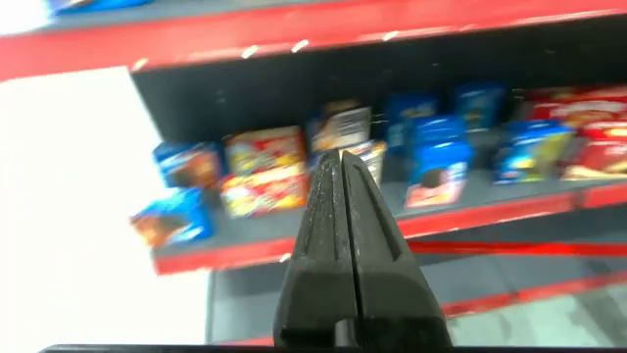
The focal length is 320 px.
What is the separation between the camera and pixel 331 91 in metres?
0.725

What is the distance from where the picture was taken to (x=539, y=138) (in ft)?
1.908

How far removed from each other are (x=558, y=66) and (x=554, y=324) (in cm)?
73.1

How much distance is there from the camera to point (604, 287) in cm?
98.7

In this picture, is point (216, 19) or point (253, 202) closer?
point (216, 19)

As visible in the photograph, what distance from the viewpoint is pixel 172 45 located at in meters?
0.320

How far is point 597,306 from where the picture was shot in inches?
37.99

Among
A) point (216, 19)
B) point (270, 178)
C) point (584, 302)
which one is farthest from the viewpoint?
point (584, 302)

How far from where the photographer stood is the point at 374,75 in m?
0.709

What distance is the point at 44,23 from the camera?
0.311 meters

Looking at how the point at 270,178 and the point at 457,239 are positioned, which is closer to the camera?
the point at 270,178

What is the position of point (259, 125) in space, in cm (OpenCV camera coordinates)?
(-13.1, -13.2, 76.1)

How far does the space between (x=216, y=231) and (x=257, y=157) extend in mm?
180

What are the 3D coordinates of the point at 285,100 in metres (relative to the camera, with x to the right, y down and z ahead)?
(-0.065, -0.182, 0.727)

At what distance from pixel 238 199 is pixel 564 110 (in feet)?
2.269

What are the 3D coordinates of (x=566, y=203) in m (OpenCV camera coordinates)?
(0.517, 0.046, 0.656)

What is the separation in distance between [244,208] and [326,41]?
385 mm

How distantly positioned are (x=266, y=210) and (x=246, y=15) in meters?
0.398

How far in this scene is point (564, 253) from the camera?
0.981 metres

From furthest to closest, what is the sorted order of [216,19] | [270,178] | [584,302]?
[584,302] > [270,178] > [216,19]

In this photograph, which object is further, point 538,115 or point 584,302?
point 584,302

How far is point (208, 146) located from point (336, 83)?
1.012 ft

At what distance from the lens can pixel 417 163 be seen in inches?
22.46
